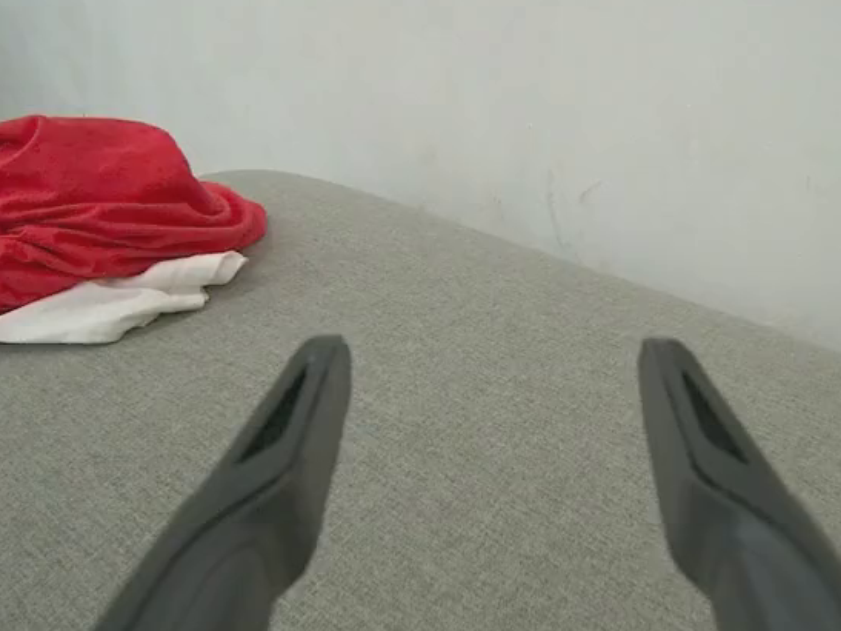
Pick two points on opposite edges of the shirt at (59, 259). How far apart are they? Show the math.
True size ≈ 12.6 cm
Endpoints: (57, 343), (63, 117)
Size in the image = sqrt((63 - 57)^2 + (343 - 117)^2) = 226 px
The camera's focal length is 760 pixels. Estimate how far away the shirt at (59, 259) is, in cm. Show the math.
Distance = focal length * true size / size in the image = 760 * 12.6 / 226 = 42.4 cm
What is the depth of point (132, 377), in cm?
37.0
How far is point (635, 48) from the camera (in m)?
0.564
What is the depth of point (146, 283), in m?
0.418
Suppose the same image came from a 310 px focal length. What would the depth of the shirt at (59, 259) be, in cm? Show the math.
Distance = focal length * true size / size in the image = 310 * 12.6 / 226 = 17.3 cm
